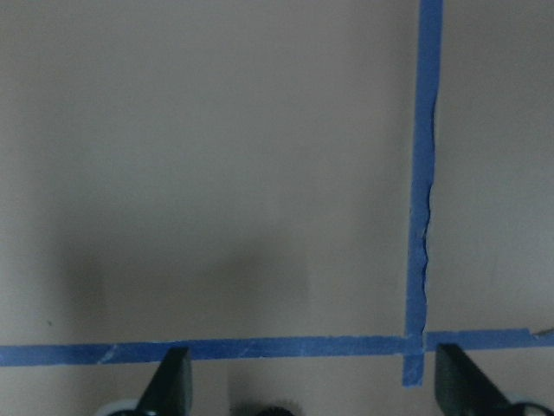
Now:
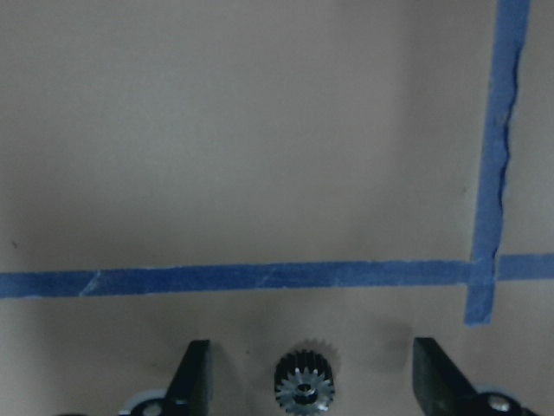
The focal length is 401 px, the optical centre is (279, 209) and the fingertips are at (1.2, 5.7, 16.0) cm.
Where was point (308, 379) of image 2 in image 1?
out of view
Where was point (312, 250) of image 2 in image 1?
[282, 328]
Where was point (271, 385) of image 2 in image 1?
out of view
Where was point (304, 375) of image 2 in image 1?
out of view
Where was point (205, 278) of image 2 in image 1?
[199, 350]
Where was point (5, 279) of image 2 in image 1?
[38, 350]
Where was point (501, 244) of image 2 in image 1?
[427, 324]
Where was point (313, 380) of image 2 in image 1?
out of view
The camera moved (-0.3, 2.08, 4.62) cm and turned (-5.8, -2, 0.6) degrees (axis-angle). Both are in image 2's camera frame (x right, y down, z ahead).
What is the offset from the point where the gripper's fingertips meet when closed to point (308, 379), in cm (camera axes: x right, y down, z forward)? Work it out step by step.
In image 1: out of view, so can't triangulate
Estimated depth ≈ 14.7 cm
Right of the camera = (x - centre x) * depth / focal length = (308 - 279) * 14.7 / 401 = 1.1 cm
Down from the camera = (y - centre y) * depth / focal length = (379 - 209) * 14.7 / 401 = 6.2 cm
Offset = (right, down, depth) - fingertips = (1.1, 6.2, 14.7) - (1.2, 5.7, 16.0) = (-0.1, 0.5, -1.3) cm
Would the fingertips close on that exact spot? yes
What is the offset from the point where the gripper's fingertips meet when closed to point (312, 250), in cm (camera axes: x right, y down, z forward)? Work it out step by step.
In image 1: (282, 328)
Lens distortion: small
Without the rotation = (282, 328) rotated by (5.8, 2, -0.6) degrees = (297, 285)
Disparity in y = 285 - 250 = 35 px
Pixels from centre = 285 - 209 = 76 px
Depth = (focal length * move down - pixels from centre * move ahead) / disparity = (401 * 2.08 - 76 * 4.62) / 35 = (834.08 - 351.12) / 35 = 482.96 / 35 = 13.8 cm
Right of the camera = (x - centre x) * depth / focal length = (312 - 279) * 13.8 / 401 = 1.1 cm
Down from the camera = (y - centre y) * depth / focal length = (250 - 209) * 13.8 / 401 = 1.4 cm
Offset = (right, down, depth) - fingertips = (1.1, 1.4, 13.8) - (1.2, 5.7, 16.0) = (-0.1, -4.3, -2.2) cm
Would the fingertips close on that exact spot? no
